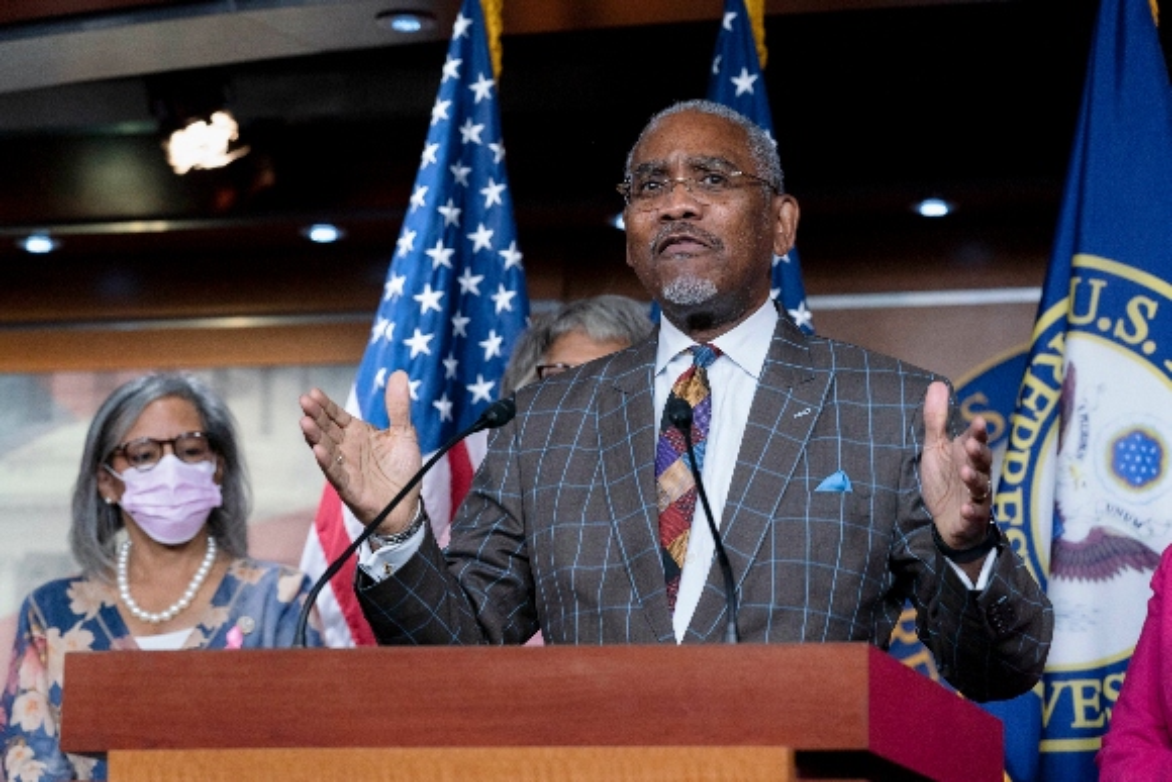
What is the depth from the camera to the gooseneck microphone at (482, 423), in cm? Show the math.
Opposite edges: (511, 397), (294, 636)
True size across the line of sight ≈ 40.7 cm
Apparent size = √((511 - 294)² + (636 - 397)²) = 323 px
Focal length ≈ 3380 px
Depth = focal length · true size / apparent size = 3380 · 40.7 / 323 = 425.9 cm
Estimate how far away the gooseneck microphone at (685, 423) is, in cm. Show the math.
Opposite edges: (672, 393), (739, 642)
True size across the line of sight ≈ 31.0 cm
Apparent size = √((739 - 672)² + (642 - 393)²) = 258 px
Depth = focal length · true size / apparent size = 3380 · 31.0 / 258 = 406.1 cm
